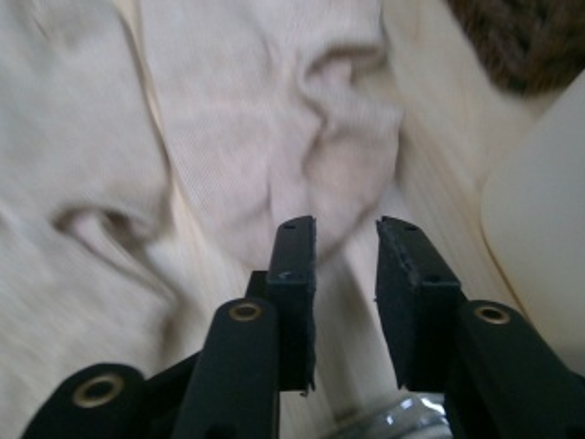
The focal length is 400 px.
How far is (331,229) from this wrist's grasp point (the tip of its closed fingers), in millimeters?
12

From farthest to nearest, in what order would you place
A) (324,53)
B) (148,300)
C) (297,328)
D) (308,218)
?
(324,53), (148,300), (308,218), (297,328)

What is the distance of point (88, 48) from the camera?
14.7 centimetres

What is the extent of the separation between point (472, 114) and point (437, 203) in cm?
3.9

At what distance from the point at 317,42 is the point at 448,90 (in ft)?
0.170

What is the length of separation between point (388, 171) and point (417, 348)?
0.074 meters

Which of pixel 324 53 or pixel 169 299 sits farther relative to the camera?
pixel 324 53

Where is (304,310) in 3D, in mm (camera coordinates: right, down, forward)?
(2, 16, 71)

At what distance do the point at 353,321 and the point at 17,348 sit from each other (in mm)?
93

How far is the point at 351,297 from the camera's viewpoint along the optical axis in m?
0.118

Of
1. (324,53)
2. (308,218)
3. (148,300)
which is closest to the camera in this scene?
(308,218)

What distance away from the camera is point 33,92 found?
14.0 cm

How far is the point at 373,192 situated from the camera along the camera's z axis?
130 millimetres

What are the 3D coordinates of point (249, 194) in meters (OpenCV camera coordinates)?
(-0.014, -0.008, 0.129)

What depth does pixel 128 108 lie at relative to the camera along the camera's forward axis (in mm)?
139

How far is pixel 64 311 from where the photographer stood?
0.375 feet

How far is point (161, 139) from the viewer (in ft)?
0.447

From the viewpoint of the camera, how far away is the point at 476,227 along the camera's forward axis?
12.7cm

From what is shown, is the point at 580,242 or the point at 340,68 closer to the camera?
the point at 580,242

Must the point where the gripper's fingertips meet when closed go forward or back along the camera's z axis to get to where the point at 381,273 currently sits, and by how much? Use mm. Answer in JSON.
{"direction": "back", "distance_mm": 22}

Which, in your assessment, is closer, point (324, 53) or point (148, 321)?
point (148, 321)

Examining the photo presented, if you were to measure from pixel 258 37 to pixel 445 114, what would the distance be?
0.076 meters

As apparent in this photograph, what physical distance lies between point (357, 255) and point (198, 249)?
0.159ft

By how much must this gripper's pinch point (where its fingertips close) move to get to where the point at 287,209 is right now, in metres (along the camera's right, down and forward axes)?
(-0.014, -0.010, 0.014)

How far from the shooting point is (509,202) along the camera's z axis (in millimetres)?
110

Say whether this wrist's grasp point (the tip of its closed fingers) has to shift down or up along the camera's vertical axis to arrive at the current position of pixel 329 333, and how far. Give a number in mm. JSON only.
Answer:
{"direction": "down", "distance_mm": 26}

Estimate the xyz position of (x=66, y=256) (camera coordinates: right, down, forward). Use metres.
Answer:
(-0.067, 0.011, 0.120)
